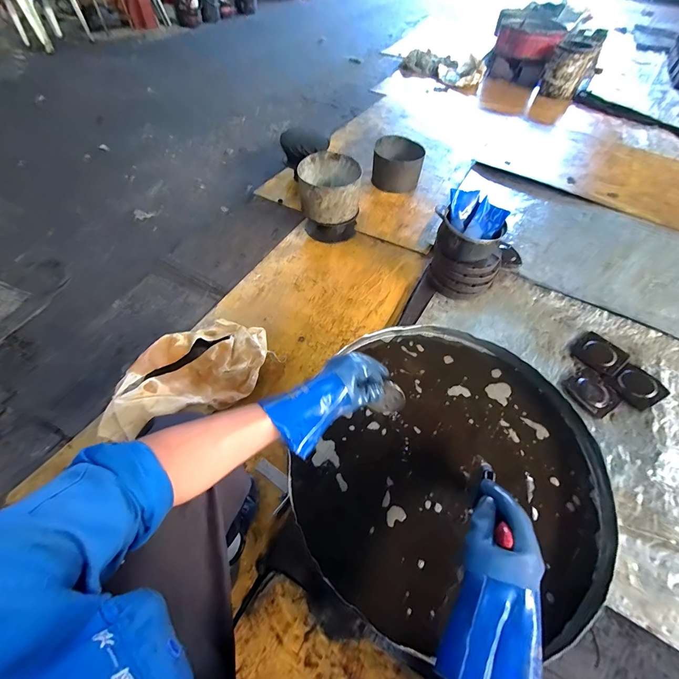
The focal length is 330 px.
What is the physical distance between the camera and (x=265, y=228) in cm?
160.0

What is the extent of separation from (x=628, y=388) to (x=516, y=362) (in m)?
0.775

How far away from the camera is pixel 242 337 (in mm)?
1071

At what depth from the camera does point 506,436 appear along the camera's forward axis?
2.125 feet

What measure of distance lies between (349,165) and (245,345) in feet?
3.342

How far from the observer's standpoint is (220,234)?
1553 mm

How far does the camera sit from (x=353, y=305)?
1.347 m

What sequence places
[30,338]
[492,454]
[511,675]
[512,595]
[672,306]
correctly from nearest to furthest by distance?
[511,675]
[512,595]
[492,454]
[30,338]
[672,306]

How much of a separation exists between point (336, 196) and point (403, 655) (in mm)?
1477

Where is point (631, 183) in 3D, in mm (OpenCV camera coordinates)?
(1821, -973, 2027)

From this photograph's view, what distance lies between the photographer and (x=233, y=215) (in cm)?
164.9

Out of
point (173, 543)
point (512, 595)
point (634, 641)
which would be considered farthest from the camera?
point (634, 641)

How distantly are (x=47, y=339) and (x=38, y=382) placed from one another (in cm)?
18.3

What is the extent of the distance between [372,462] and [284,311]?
847 mm

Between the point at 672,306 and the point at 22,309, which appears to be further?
the point at 672,306

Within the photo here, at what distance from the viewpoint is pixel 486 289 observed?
1.391m

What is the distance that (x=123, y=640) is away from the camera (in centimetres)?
26.6

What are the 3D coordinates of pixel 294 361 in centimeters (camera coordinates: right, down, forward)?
(-16.4, 7.9, 118.7)

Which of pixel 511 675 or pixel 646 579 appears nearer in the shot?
pixel 511 675

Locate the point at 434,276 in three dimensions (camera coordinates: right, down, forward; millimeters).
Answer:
(396, -263, 1351)

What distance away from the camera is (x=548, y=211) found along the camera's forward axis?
1838mm

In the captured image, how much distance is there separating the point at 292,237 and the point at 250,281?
0.347 m

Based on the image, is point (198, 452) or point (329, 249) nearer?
point (198, 452)
